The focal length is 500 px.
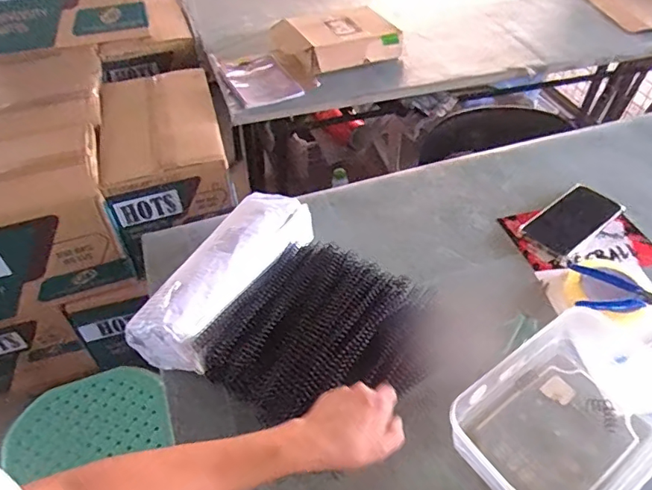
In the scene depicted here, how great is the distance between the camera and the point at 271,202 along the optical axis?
693 millimetres

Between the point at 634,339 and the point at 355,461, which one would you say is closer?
the point at 355,461

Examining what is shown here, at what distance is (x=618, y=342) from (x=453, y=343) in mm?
206

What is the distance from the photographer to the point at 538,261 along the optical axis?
72.8cm

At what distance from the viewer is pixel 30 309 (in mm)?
1281

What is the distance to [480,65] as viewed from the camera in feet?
4.68

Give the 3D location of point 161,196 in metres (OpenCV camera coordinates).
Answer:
(-0.379, -0.113, 1.161)

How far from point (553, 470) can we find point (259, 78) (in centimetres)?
120.8

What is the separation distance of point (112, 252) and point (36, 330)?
351mm

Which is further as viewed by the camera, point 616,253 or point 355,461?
point 616,253

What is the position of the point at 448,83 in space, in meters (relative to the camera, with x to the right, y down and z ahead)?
(0.346, -0.455, 1.419)

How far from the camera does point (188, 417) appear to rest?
607mm

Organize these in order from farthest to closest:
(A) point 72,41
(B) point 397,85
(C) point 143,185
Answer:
(A) point 72,41 → (B) point 397,85 → (C) point 143,185

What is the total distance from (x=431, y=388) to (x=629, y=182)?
0.55 m

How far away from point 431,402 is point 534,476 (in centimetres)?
12.3

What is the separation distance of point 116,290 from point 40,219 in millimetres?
275

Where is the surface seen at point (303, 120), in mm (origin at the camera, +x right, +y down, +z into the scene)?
(-63, -346, 1403)

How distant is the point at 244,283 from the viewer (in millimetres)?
607

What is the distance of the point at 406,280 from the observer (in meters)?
0.65

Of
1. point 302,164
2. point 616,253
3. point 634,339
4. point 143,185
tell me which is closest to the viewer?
point 634,339

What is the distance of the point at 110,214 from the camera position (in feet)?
3.78

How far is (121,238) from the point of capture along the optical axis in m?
1.20

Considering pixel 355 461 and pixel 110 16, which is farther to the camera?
pixel 110 16
